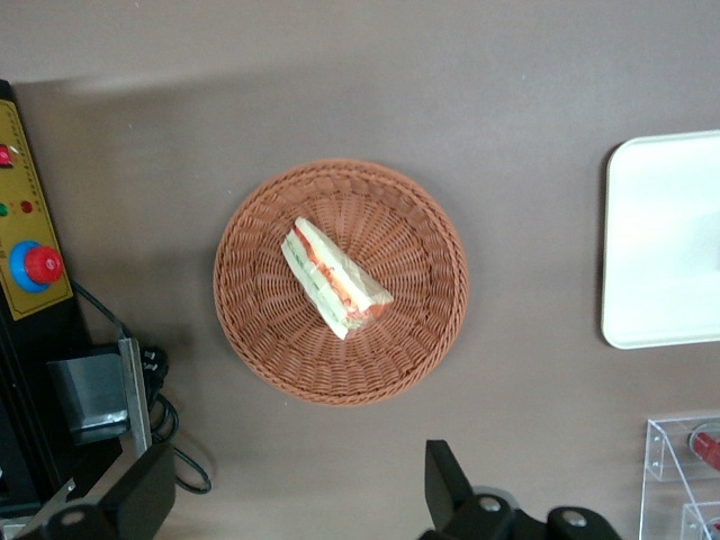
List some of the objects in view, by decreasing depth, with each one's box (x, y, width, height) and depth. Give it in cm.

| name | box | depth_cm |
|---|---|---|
| clear acrylic rack | [640, 416, 80, 124] | 62.7 |
| white tray | [602, 130, 118, 219] | 54.8 |
| brown wicker basket | [214, 160, 254, 245] | 52.5 |
| black yellow control box | [0, 99, 72, 222] | 47.9 |
| wrapped sandwich | [281, 217, 113, 123] | 44.6 |

